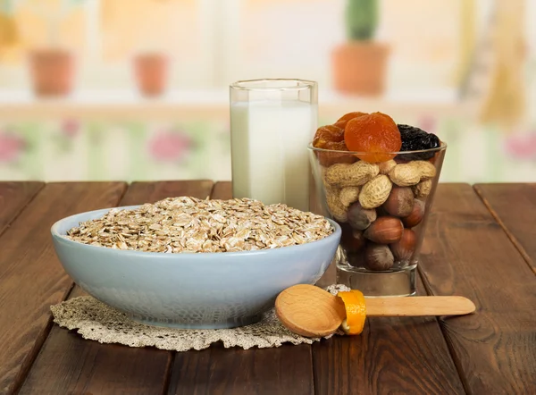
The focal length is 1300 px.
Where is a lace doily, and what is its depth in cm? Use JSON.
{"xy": [171, 338], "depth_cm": 88.1}
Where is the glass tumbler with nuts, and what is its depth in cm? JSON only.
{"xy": [376, 197], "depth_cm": 95.7}
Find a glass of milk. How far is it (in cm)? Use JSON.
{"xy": [272, 139], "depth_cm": 116.5}
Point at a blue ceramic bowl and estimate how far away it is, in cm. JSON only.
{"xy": [190, 278], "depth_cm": 86.4}
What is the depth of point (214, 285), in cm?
86.9
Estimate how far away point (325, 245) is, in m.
0.909
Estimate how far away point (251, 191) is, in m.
1.170
